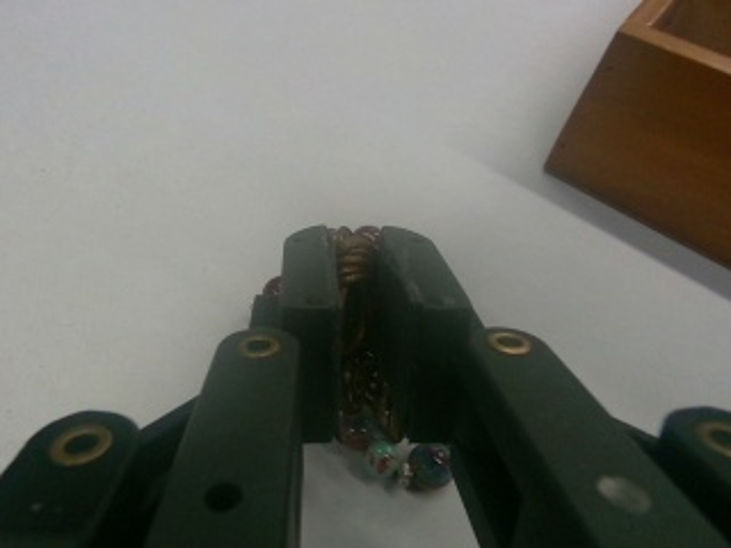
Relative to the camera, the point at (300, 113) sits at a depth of 18.0 centimeters.
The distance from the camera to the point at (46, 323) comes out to 12.1 centimeters.
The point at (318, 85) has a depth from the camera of 19.1 centimeters.
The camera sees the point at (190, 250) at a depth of 14.0 centimeters.
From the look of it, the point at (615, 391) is 13.3 centimeters from the camera.
